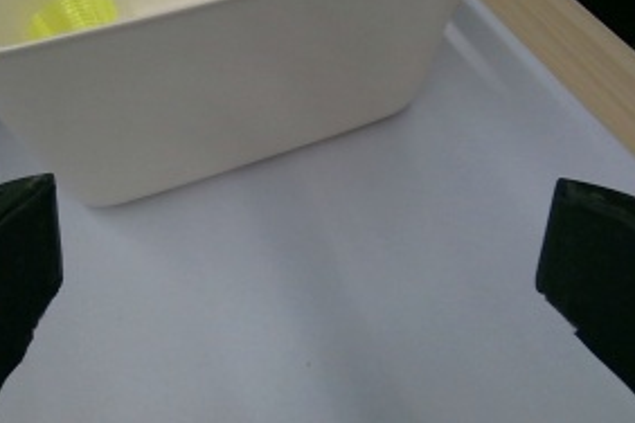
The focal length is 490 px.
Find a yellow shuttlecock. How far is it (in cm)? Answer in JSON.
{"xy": [82, 10], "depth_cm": 32.4}
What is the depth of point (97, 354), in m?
0.26
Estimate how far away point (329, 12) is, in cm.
21.5
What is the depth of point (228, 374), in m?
0.25
